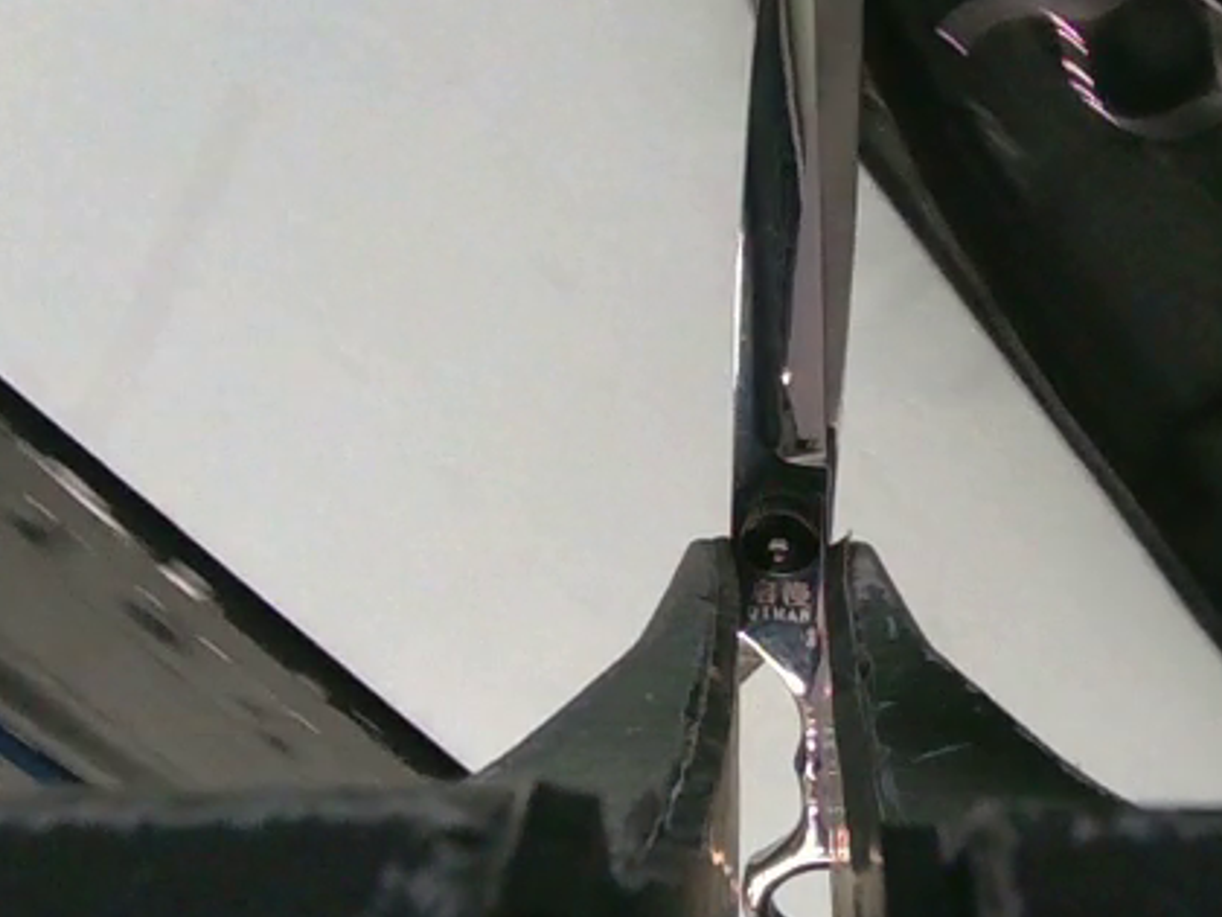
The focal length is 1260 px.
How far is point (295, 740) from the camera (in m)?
0.264
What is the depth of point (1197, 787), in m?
0.288
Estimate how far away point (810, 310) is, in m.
0.124
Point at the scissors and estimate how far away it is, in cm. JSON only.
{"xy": [804, 74], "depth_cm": 11.6}
